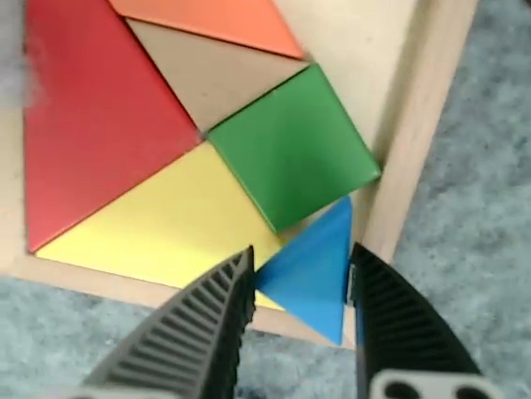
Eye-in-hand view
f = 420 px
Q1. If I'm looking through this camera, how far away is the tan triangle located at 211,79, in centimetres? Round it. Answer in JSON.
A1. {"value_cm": 11}

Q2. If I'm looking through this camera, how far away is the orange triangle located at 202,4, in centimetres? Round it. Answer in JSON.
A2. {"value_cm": 11}

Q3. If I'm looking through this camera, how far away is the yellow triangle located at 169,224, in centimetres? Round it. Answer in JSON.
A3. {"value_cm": 13}

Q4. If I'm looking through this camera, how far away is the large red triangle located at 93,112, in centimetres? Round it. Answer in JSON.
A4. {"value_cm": 12}

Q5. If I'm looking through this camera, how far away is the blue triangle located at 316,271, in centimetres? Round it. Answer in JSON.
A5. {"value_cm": 11}

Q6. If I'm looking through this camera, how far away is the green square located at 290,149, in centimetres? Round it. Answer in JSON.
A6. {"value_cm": 12}

